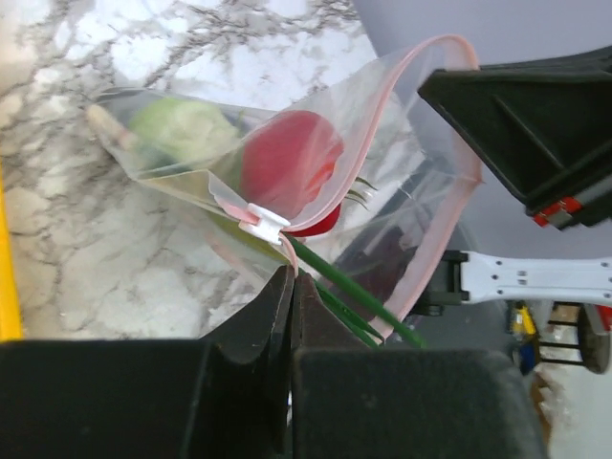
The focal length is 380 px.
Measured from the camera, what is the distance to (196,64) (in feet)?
1.401

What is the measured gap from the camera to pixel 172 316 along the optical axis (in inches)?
15.14

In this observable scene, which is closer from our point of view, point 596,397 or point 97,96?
point 97,96

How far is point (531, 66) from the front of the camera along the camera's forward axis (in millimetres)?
175

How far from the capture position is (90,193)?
347mm

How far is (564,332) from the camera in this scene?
6.569 ft

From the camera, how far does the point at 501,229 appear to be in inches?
28.99

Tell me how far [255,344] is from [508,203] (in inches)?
29.00

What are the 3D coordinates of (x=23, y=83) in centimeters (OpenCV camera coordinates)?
(-24.8, -13.1, 32.2)

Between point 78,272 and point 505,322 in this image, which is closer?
point 78,272

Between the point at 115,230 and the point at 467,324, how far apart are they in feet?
2.132

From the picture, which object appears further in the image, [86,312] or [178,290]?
[178,290]

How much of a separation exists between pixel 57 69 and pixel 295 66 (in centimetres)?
29.2

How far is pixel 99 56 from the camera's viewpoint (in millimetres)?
363

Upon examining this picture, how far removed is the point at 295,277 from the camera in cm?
13.2

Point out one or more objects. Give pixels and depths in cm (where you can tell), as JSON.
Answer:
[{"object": "bag", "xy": [411, 201]}, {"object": "zipper", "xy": [447, 40]}, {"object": "white slider", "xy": [263, 223], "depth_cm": 13.5}, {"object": "cabbage", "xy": [183, 129]}, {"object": "tomato", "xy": [288, 163]}]

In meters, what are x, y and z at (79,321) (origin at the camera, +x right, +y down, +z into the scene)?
(-0.205, 0.079, 0.332)

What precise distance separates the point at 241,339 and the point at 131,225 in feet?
1.088
